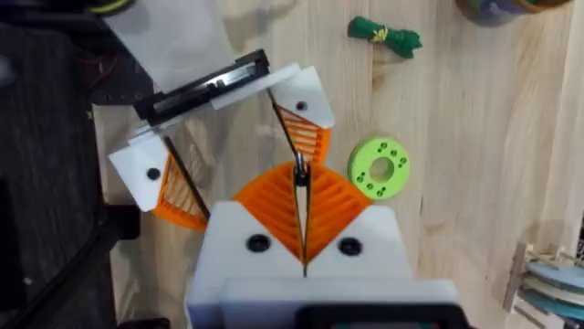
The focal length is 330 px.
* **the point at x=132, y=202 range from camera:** 44 centimetres
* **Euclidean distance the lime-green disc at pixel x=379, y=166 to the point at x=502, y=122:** 21 centimetres
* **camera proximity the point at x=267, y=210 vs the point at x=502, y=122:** The point at x=267, y=210
